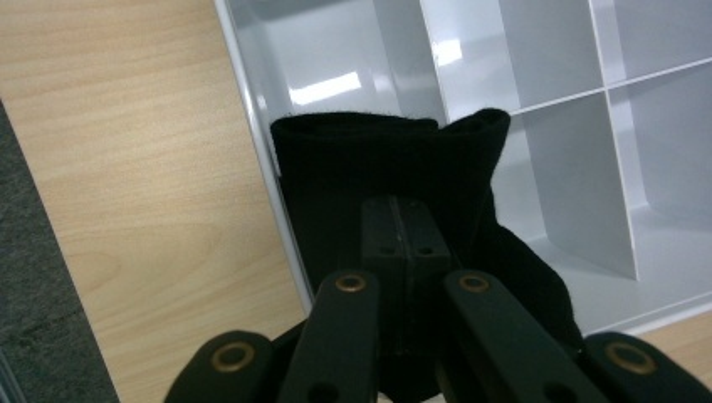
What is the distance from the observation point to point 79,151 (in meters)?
0.162

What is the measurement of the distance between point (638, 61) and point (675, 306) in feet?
0.414

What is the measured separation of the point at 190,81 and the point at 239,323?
0.118 meters

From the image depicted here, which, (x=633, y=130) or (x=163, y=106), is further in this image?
(x=633, y=130)

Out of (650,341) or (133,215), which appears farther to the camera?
(650,341)

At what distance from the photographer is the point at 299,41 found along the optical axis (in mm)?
169

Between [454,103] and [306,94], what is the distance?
0.239 feet

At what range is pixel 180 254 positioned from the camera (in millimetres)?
174

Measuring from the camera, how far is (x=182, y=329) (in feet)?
0.586

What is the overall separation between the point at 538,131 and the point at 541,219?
47 millimetres

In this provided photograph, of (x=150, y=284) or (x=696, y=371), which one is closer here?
(x=150, y=284)

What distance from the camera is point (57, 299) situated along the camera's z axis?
30.55 inches

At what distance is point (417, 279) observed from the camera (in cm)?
7.4

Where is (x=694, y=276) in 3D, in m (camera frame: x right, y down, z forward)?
(0.128, 0.028, 0.138)

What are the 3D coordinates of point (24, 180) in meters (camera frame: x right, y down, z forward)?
(-0.673, -0.043, 0.733)

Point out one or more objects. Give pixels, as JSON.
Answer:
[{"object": "black cloth", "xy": [378, 168]}]

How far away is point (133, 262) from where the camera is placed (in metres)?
0.172

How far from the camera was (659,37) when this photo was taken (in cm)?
17.0
